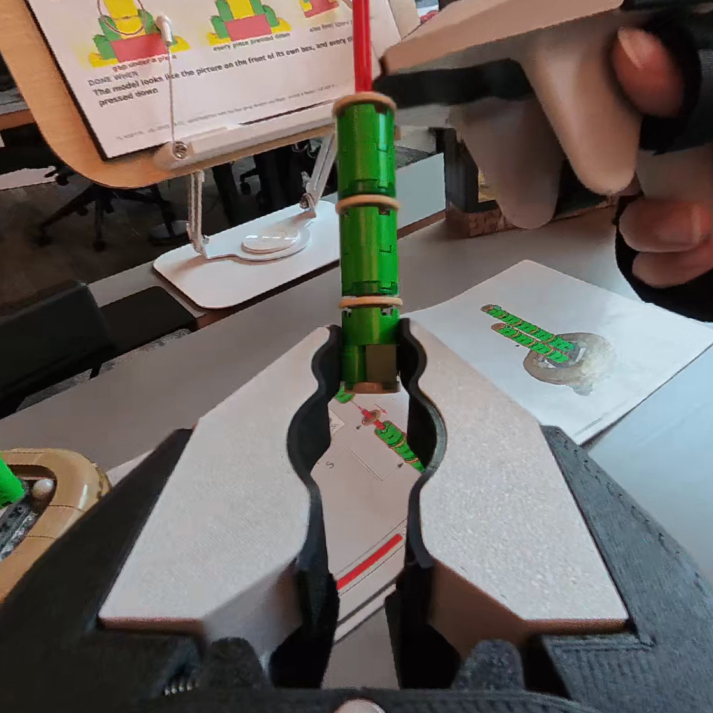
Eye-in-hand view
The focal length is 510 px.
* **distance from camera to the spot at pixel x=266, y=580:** 7 cm
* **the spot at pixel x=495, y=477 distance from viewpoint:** 8 cm
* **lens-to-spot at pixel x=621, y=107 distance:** 15 cm
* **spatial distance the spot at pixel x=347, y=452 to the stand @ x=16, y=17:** 35 cm
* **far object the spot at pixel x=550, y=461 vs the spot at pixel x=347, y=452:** the spot at pixel x=347, y=452
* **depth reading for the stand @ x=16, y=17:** 34 cm
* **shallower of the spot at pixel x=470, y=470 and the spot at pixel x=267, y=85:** the spot at pixel x=470, y=470
